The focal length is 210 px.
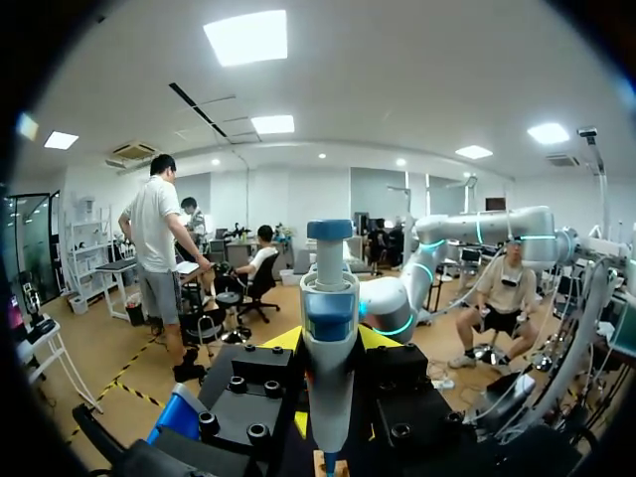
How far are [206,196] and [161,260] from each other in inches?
177.49

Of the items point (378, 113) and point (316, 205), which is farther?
point (316, 205)

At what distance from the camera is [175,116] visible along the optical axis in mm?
1749

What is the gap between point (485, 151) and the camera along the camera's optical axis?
9.406 ft

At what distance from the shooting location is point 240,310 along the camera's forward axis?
8.213 ft

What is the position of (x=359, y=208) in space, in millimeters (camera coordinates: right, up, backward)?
(846, 1067, -5517)

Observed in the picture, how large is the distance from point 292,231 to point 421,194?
155.72 inches

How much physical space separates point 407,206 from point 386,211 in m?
3.327

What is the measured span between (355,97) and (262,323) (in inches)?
113.65

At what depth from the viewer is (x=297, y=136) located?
3.307 m

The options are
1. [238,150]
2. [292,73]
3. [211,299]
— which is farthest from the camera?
[238,150]

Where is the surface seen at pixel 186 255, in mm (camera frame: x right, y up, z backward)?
(-2136, -116, -2682)

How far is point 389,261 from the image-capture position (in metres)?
4.720

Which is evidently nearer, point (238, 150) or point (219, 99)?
point (219, 99)

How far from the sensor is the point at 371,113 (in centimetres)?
237.1

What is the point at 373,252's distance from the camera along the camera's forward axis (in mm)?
4490

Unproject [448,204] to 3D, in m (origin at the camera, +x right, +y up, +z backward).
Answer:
(3.756, 1.366, -5.683)

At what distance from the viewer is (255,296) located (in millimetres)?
2260

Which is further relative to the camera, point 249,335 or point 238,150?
point 238,150

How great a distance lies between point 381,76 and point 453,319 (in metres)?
2.917

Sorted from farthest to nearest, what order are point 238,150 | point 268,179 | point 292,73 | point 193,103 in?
point 268,179 > point 238,150 > point 193,103 > point 292,73

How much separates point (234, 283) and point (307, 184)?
367.0 cm

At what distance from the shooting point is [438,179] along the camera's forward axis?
566.0 cm
